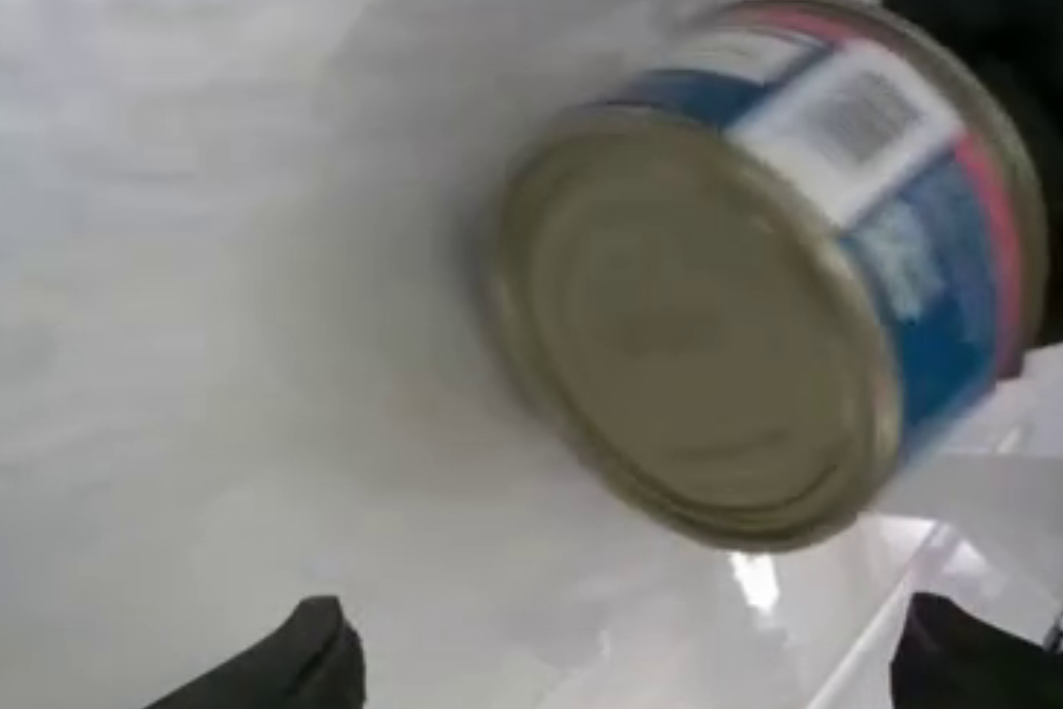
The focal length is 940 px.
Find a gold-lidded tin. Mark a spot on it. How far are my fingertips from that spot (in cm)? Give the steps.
Where the fingertips would meet: pixel (627, 650), depth ≈ 11.0 cm
Gold-lidded tin: pixel (774, 239), depth ≈ 12.7 cm
Ahead = object depth - fingertip depth = 12.7 - 11.0 = 1.7 cm
Right of the fingertips ≈ 2.2 cm
Down from the fingertips ≈ -5.2 cm
Total distance = √(ahead² + right² + down²) = √(1.7² + 2.2² + (-5.2)²) = 5.9 cm
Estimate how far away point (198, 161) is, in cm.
13.6
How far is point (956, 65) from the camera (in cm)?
14.1
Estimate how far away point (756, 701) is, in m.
0.256
